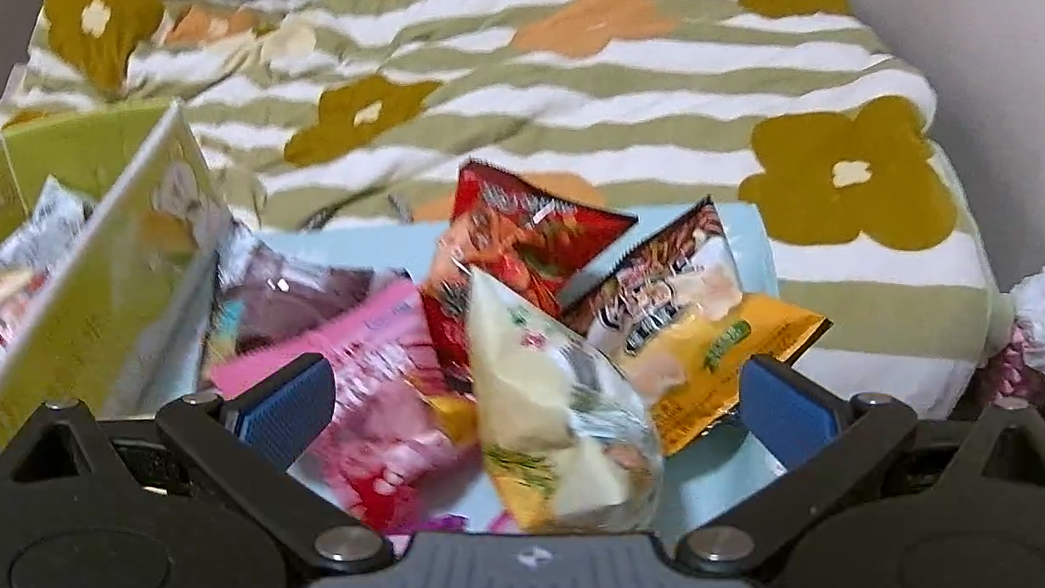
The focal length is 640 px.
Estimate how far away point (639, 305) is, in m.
0.30
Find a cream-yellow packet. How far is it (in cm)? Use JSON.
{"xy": [557, 410], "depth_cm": 21.3}
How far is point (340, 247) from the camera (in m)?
0.46
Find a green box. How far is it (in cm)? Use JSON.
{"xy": [72, 273], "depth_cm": 29.8}
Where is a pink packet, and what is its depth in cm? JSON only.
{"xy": [371, 392], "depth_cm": 27.8}
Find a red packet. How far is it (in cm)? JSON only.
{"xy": [514, 240], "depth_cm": 33.5}
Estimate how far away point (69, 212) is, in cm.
41.2
